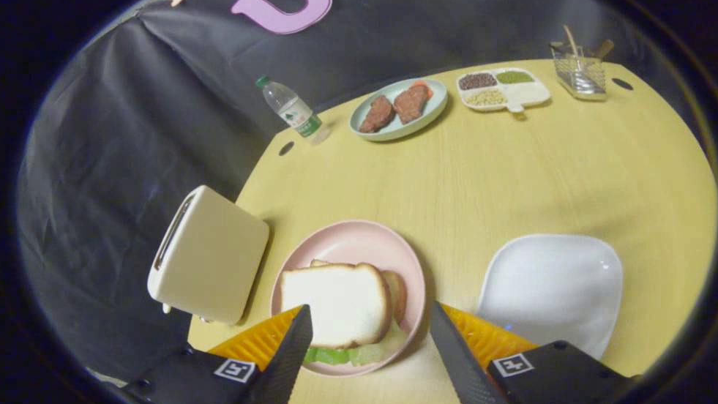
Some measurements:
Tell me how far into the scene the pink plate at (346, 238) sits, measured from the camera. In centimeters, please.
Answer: about 30.2cm
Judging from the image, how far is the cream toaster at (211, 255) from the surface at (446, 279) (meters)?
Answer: about 0.330m
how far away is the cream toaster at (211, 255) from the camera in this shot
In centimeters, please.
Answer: about 31.1cm
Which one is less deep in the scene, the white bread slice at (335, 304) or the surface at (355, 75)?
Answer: the white bread slice at (335, 304)
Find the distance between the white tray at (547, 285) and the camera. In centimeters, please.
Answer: about 15.2cm
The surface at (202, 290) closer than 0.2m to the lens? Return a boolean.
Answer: false
